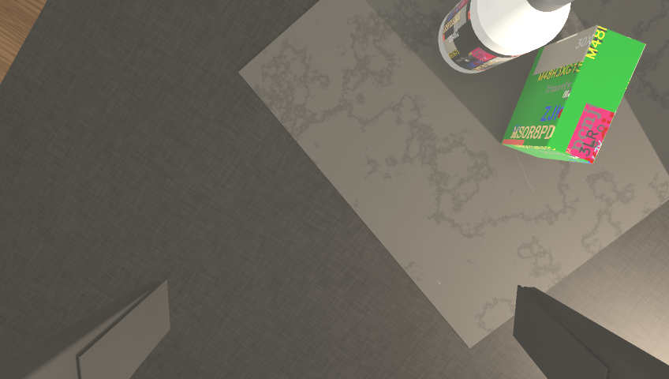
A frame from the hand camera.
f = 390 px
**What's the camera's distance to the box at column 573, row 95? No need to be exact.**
approx. 11 in

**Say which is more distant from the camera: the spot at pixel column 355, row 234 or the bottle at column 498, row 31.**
the spot at pixel column 355, row 234

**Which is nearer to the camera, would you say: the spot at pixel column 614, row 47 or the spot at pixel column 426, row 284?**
the spot at pixel column 614, row 47

